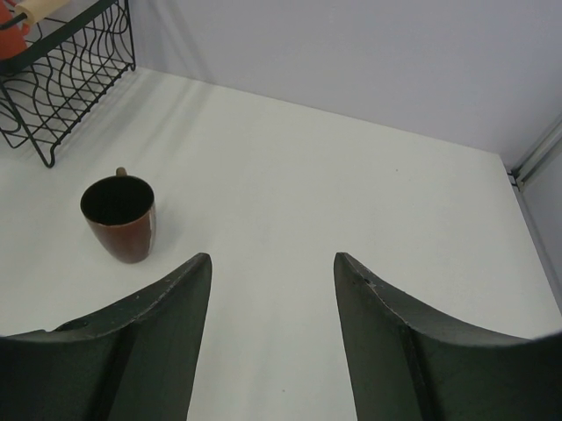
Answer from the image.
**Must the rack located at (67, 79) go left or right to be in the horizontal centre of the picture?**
Right.

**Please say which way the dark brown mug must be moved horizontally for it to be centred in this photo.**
Right.

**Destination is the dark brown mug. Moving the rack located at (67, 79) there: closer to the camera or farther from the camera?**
Closer.

